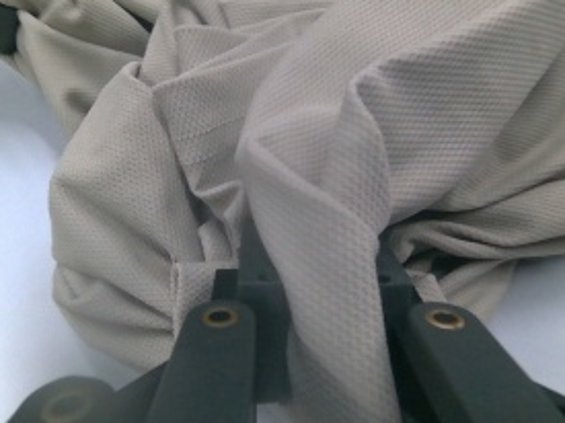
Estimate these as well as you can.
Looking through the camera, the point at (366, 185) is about 7.7 cm away.
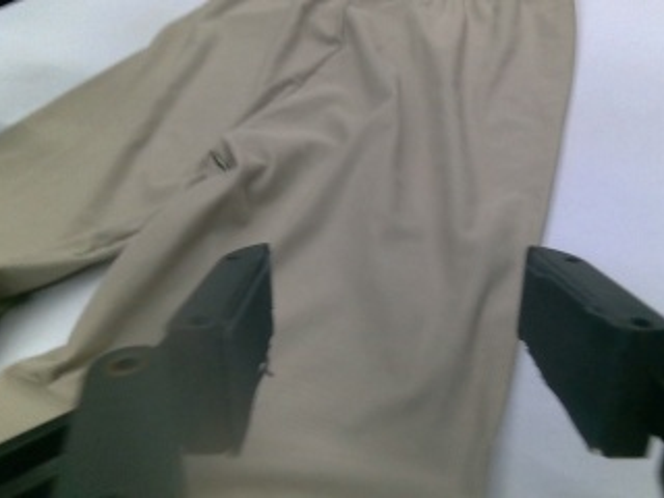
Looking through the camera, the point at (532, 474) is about 13.0 cm away.
